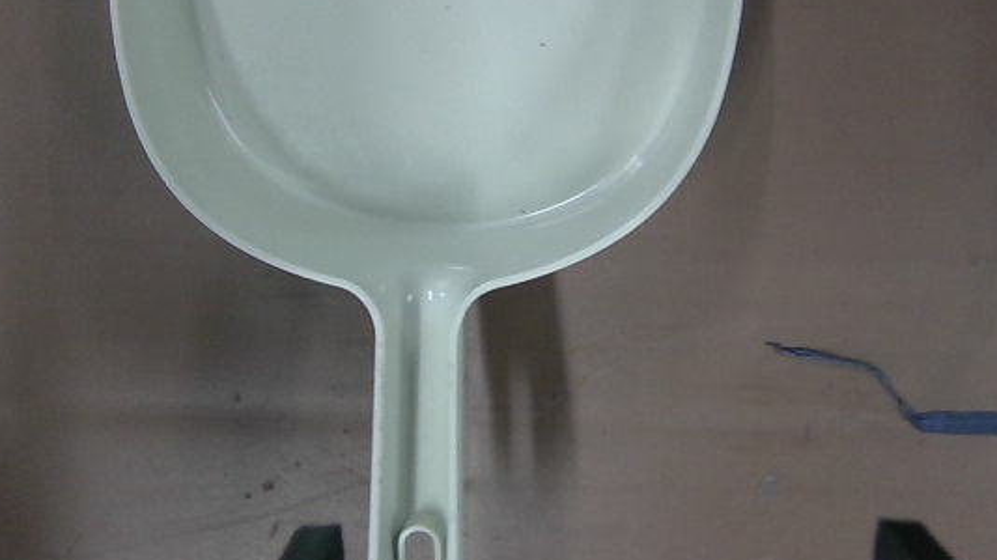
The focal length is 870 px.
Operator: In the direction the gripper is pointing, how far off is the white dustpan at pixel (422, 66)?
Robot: 20.1 centimeters
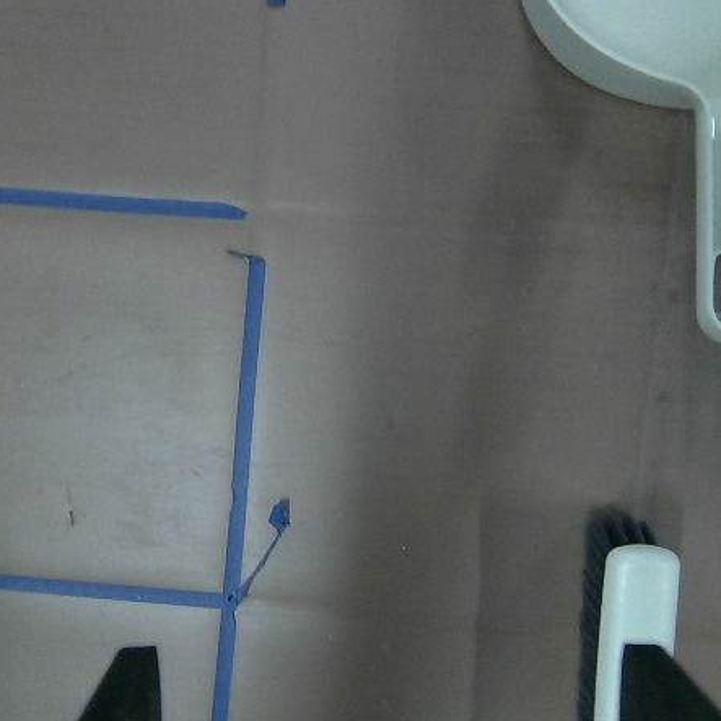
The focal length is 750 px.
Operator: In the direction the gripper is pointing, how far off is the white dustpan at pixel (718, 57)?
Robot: 30.1 centimeters
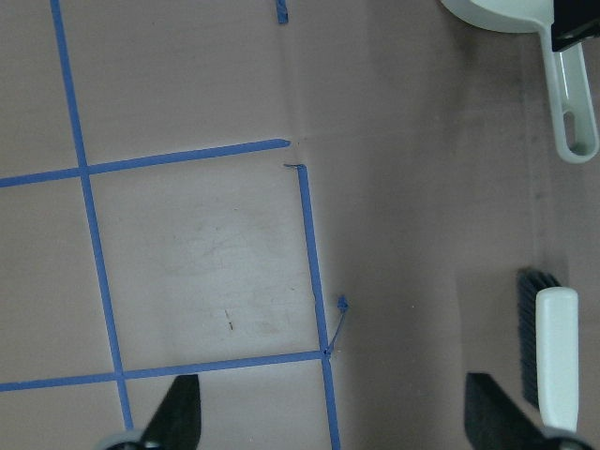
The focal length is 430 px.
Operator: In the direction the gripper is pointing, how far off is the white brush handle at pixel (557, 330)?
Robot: 25.5 centimeters
